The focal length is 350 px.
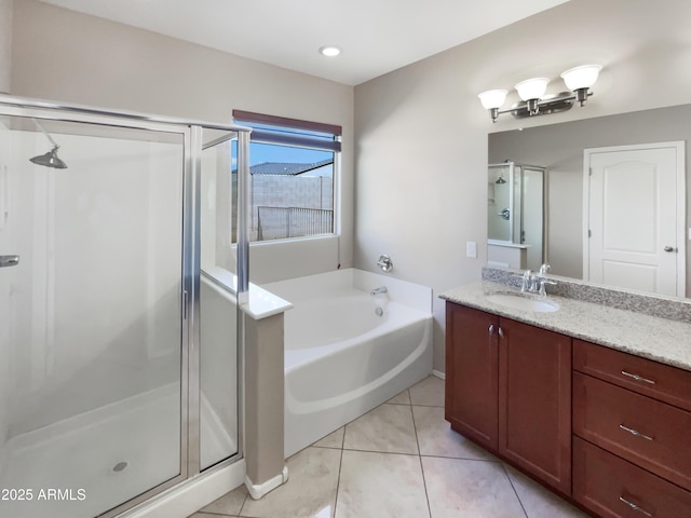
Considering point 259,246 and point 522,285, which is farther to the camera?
point 259,246

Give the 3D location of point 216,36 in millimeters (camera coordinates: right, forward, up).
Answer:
(-876, 2381, 1513)

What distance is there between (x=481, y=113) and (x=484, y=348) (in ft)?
5.19

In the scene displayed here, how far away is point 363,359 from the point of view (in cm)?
231

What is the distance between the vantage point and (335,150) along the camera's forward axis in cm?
334

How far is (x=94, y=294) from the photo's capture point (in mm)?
2219

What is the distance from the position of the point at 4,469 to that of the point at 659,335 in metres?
3.10

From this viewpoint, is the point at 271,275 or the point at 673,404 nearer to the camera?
the point at 673,404

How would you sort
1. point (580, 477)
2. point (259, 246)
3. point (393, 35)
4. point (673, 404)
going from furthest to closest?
point (259, 246) > point (393, 35) > point (580, 477) > point (673, 404)

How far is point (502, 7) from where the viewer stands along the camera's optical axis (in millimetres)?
2010

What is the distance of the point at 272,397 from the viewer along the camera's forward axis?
167cm

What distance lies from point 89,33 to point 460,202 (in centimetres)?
262

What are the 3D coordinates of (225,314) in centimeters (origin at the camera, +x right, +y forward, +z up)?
(-62, 182, -29)

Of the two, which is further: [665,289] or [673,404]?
[665,289]

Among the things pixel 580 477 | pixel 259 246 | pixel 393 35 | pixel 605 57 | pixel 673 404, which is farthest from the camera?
pixel 259 246

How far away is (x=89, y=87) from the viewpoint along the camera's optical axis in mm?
2146

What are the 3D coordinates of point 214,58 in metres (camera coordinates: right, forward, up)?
(-0.97, 2.59, 1.48)

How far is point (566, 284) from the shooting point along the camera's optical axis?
2037 mm

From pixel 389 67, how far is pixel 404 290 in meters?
1.87

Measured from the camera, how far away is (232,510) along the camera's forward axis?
1.60 metres

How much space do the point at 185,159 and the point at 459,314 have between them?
5.39ft

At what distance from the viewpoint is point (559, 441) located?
5.10ft

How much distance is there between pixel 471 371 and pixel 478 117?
1691 mm
